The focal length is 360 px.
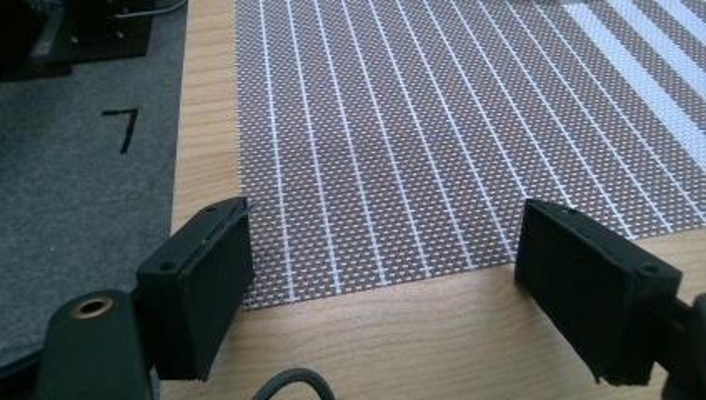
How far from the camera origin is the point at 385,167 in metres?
0.120

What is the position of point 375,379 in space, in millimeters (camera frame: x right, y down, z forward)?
(5, 44, 89)

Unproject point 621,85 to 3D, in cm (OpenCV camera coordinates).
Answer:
(10.6, -4.5, 14.1)

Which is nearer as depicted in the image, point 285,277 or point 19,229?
point 285,277

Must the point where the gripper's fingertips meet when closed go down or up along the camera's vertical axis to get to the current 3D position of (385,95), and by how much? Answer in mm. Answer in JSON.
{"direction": "up", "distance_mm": 47}

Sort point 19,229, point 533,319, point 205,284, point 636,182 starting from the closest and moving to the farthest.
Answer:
point 205,284
point 533,319
point 636,182
point 19,229

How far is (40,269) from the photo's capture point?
73.8 cm

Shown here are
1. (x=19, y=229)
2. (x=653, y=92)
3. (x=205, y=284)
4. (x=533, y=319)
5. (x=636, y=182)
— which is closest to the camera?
(x=205, y=284)

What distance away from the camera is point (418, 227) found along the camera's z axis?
0.109 meters

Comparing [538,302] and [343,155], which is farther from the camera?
[343,155]

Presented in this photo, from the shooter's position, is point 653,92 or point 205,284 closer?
point 205,284

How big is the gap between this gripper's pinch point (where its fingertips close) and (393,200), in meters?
0.008

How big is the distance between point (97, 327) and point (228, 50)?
0.421 feet

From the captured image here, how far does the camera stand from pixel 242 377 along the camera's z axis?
8.9cm

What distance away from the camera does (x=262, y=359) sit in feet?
0.298

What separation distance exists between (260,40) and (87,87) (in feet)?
3.741

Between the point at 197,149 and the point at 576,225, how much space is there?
11.4cm

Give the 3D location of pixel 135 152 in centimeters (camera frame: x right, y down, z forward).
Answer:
(-54.0, -11.9, 89.2)

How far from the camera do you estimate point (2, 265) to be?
74.4 cm

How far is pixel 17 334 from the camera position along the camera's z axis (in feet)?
2.206

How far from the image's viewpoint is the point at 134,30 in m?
1.112

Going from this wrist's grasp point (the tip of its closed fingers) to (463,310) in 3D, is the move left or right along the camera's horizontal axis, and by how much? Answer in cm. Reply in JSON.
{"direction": "right", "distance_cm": 2.0}

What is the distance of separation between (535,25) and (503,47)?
2.3cm

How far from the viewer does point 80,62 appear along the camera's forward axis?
1.061 metres

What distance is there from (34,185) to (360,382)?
3.514ft

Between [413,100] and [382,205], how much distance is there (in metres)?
0.048

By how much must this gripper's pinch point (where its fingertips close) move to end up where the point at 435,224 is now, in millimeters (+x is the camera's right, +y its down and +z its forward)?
(15, 0, -4)
